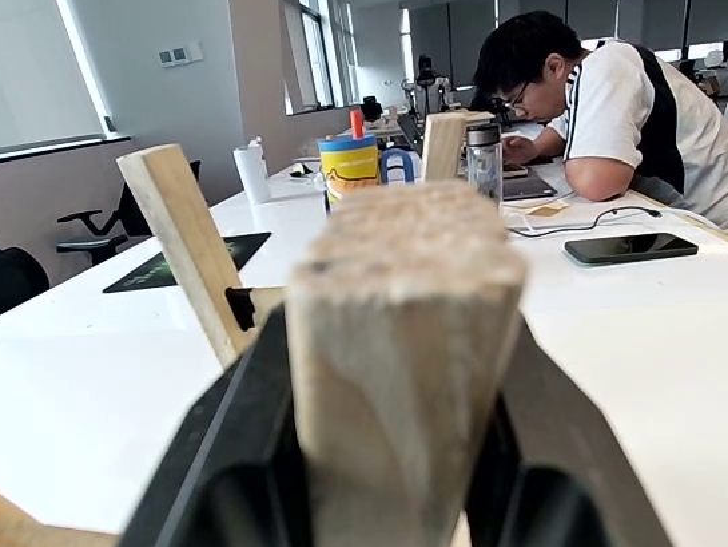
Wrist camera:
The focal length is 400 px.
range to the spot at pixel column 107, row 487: 32.0cm
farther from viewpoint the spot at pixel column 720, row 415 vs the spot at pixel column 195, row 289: The spot at pixel column 720, row 415
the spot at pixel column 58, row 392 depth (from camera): 45.9cm
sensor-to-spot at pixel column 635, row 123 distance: 80.2cm
